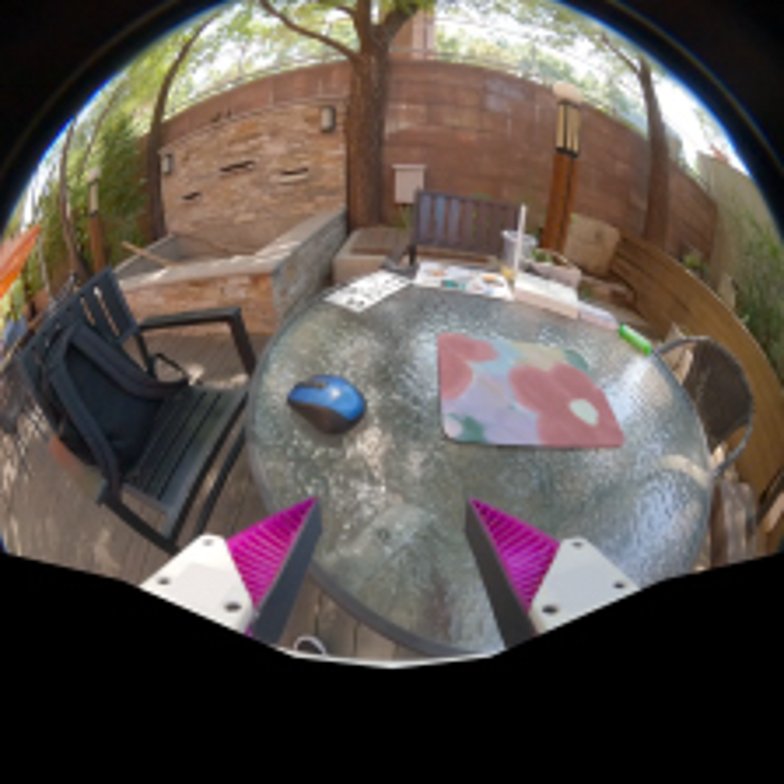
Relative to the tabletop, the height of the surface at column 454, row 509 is 0 centimeters.
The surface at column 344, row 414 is 2 centimeters above the tabletop.
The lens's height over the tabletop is 25 centimeters.
